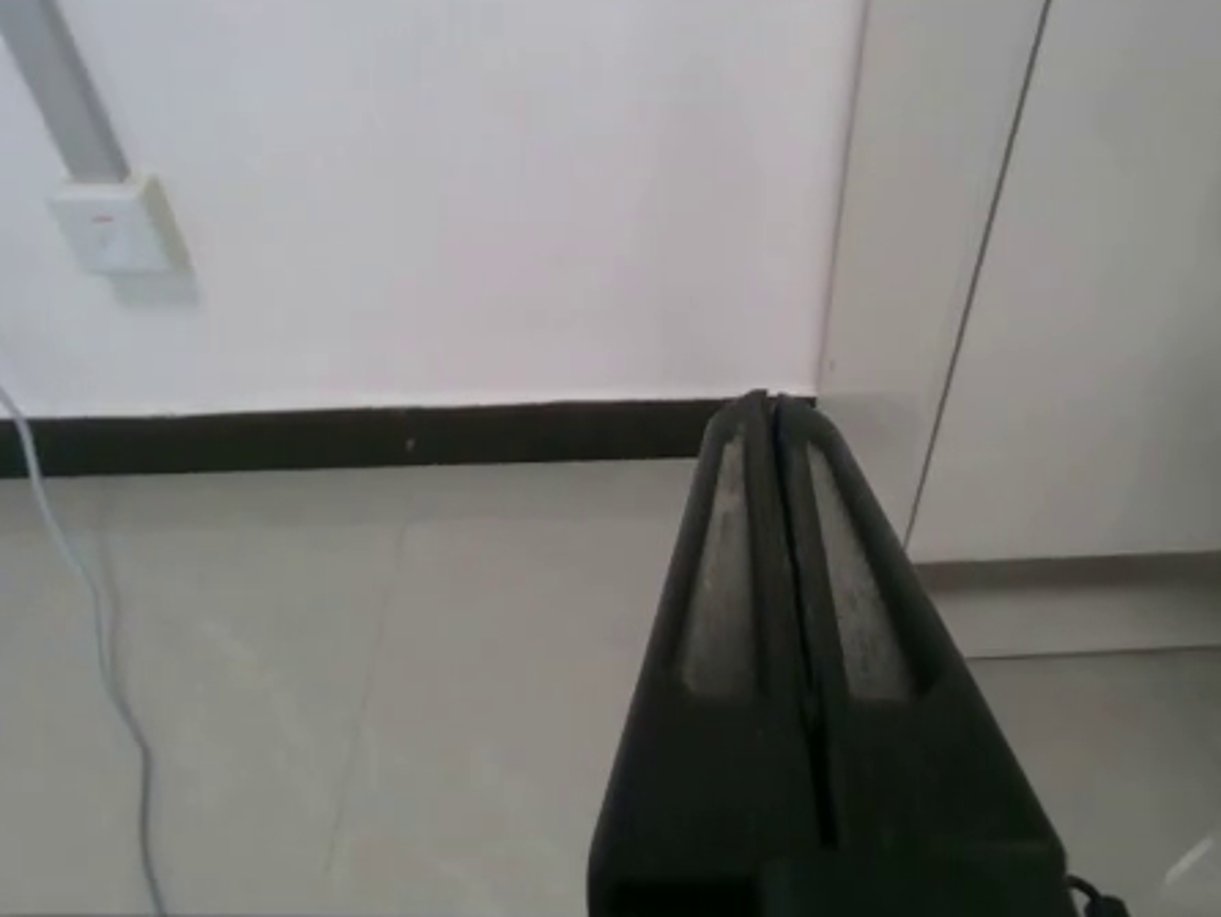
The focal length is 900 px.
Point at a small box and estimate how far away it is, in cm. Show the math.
Position in the image: (113, 225)
Edges: (65, 235), (171, 222)
Apparent span = √((171 − 65)² + (235 − 222)²) = 107 px
Physical span ≈ 5.5 cm
Depth = focal length × physical span ÷ apparent span = 900 × 5.5 ÷ 107 = 46.3 cm
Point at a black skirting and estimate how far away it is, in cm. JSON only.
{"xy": [318, 444], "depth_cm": 60.6}
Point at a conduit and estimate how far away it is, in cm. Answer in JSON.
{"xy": [36, 58], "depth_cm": 43.7}
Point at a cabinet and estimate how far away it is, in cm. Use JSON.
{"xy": [923, 261], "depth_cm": 39.1}
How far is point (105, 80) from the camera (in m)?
0.458
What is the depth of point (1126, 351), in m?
0.380
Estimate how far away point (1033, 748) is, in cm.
51.5
